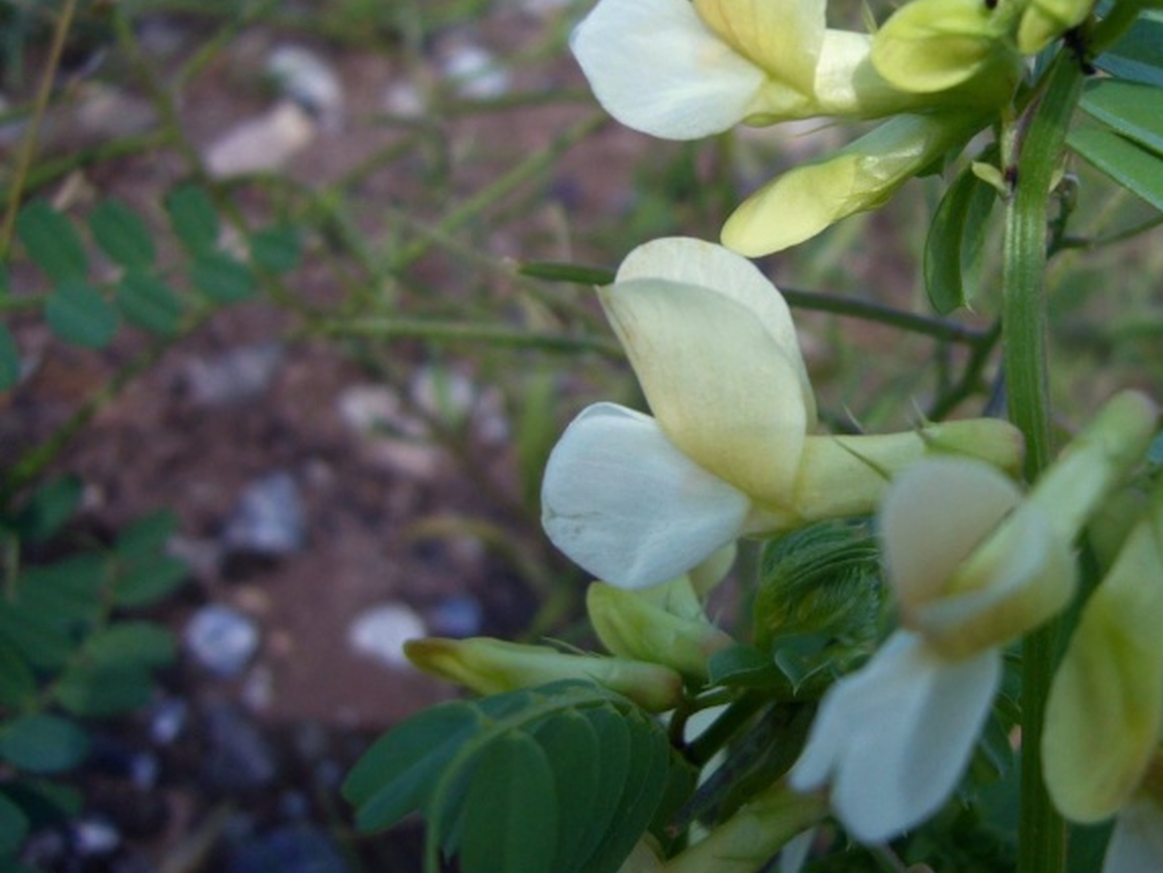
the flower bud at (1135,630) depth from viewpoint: 0.113 m
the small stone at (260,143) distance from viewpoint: 0.344 m
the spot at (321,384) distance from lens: 0.309 m
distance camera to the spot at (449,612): 0.278 m
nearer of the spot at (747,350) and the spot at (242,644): The spot at (747,350)
